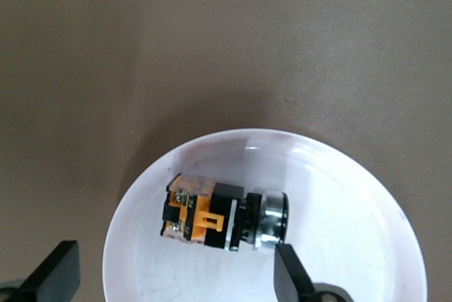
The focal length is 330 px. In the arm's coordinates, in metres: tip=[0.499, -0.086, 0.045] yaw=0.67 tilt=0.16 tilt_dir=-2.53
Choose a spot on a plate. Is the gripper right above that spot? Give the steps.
Plate: at (355, 284)
Spot straight below the gripper: (185, 238)
Gap right in the image ≈ 0.096 m
Gap up in the image ≈ -0.037 m
Image right, in the arm's axes = (cos(yaw), sin(yaw)) = (cos(0.67), sin(0.67)) = (0.784, 0.621)
Image up, in the arm's axes = (-sin(yaw), cos(yaw)) = (-0.621, 0.784)
Move = gap right * image right + gap up * image up = 0.096 * (0.784, 0.621) + (-0.037) * (-0.621, 0.784) = (0.098, 0.031) m
Target = tip + move = (0.499, -0.086) + (0.098, 0.031) = (0.597, -0.055) m
Length of the move = sqrt(0.098^2 + 0.031^2) = 0.103 m
Lined up (within 0.02 m)? 0.103 >= 0.02, so no
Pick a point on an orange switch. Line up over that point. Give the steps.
Orange switch: at (222, 218)
Spot straight below the gripper: (185, 238)
Gap right in the image ≈ 0.019 m
Gap up in the image ≈ 0.011 m
Image right, in the arm's axes = (cos(yaw), sin(yaw)) = (cos(0.67), sin(0.67)) = (0.784, 0.621)
Image up, in the arm's axes = (-sin(yaw), cos(yaw)) = (-0.621, 0.784)
Move = gap right * image right + gap up * image up = 0.019 * (0.784, 0.621) + 0.011 * (-0.621, 0.784) = (0.008, 0.020) m
Target = tip + move = (0.499, -0.086) + (0.008, 0.020) = (0.507, -0.066) m
Length of the move = sqrt(0.008^2 + 0.020^2) = 0.022 m
Lined up already (within 0.02 m)? 0.022 >= 0.02, so no
